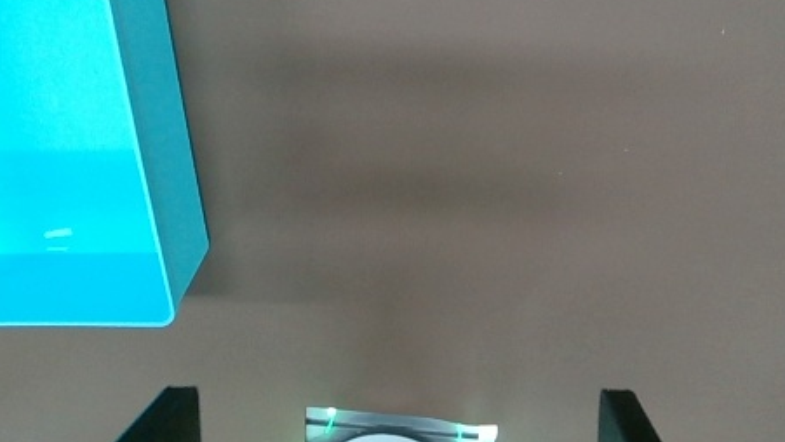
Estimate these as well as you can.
- approach-axis distance from the gripper tips to the bin located at (162, 159): 35.5 cm.
- gripper-frame up/down to the bin located at (162, 159): Up: 2.3 cm.
- side offset from the fingertips to the bin located at (162, 159): Left: 20.7 cm.
